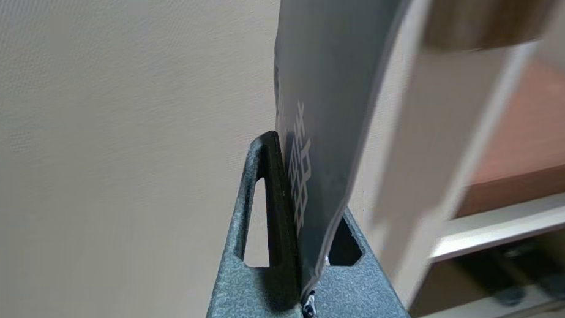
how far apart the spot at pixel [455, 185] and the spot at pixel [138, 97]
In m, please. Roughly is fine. It comes to 0.29 m.
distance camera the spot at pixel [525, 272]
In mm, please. That's 1037 mm.
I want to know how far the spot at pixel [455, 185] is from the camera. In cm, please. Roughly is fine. It's roughly 37 cm from the lens.
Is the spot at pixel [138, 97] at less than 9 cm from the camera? No
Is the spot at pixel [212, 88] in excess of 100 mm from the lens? Yes
